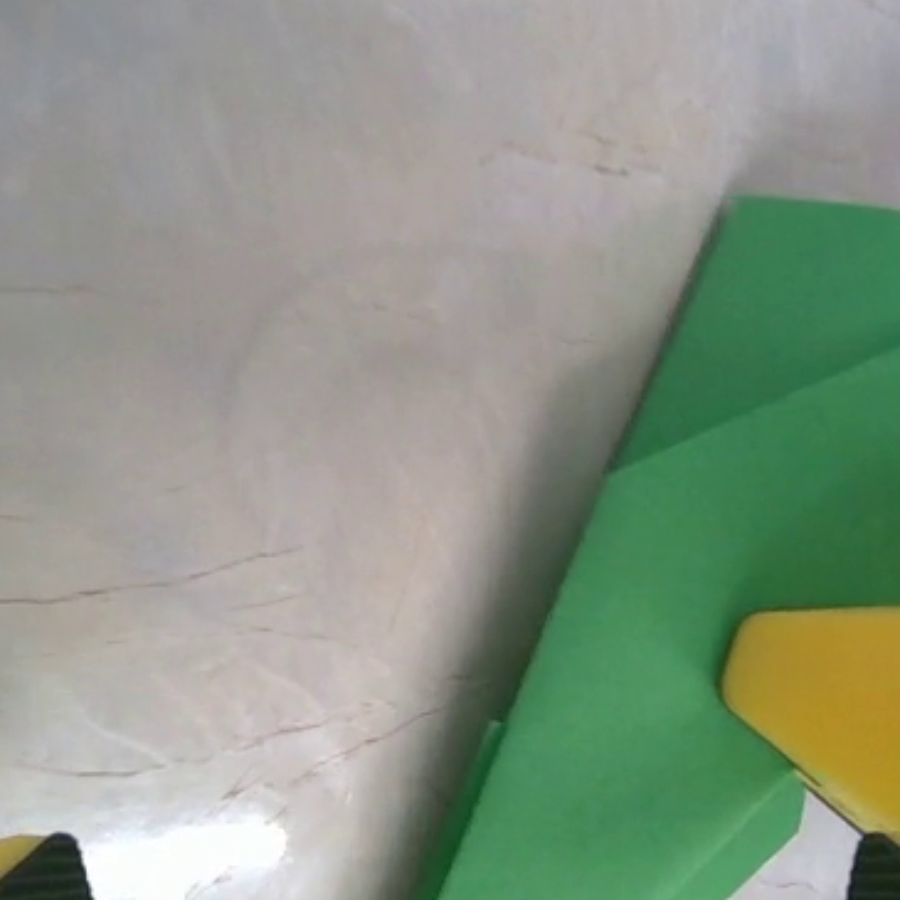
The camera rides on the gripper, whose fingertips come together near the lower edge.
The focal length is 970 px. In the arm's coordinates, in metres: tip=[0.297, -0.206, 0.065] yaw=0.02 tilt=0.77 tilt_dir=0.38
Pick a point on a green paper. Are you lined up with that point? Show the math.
Green paper: pixel (879, 385)
Spot straight below the gripper: (219, 731)
Offset right in the picture: about 0.101 m
Offset up in the picture: about 0.041 m
Picture right, in the arm's axes = (cos(yaw), sin(yaw)) = (cos(0.02), sin(0.02)) = (1.000, 0.020)
Picture up, in the arm's axes = (-sin(yaw), cos(yaw)) = (-0.020, 1.000)
Move = offset right * picture right + offset up * picture up = 0.101 * (1.000, 0.020) + 0.041 * (-0.020, 1.000) = (0.100, 0.043) m
New position = tip + move = (0.297, -0.206) + (0.100, 0.043) = (0.397, -0.163) m
Length of the move = sqrt(0.100^2 + 0.043^2) = 0.109 m
Lined up (within 0.02 m)? 0.109 >= 0.02, so no
